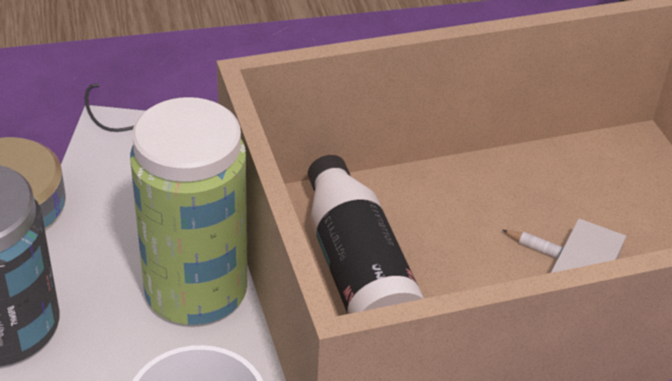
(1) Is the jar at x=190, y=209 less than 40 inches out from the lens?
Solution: yes
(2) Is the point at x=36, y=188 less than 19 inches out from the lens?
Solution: no
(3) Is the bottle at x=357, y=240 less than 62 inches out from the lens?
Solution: yes
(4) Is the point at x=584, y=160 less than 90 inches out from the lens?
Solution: yes
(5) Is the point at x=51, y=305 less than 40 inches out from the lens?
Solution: yes
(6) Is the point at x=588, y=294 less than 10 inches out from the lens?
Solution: no
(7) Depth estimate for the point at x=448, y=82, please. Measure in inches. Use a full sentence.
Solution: The distance between the lens and the point at x=448, y=82 is 35.0 inches.
